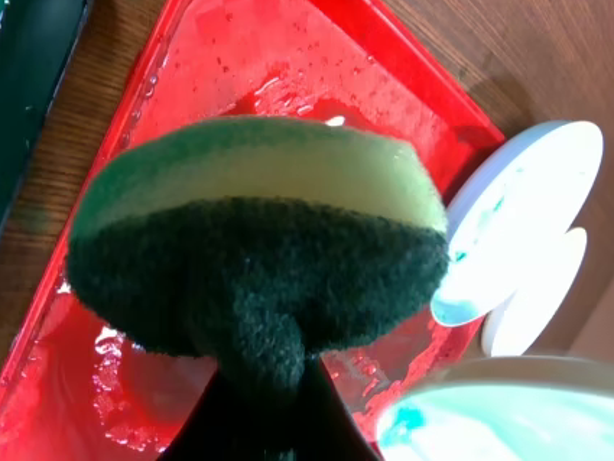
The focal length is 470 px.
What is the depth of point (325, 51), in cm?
20.5
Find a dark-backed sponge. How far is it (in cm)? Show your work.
Location: (259, 252)
Endpoints: (204, 354), (320, 125)
Apparent span = √((320 - 204)² + (354 - 125)²) = 257 px
Physical span ≈ 4.2 cm
Distance from the camera = focal length · physical span / apparent span = 470 · 4.2 / 257 = 7.7 cm
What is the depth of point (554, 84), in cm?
36.8
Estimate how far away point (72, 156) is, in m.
0.16
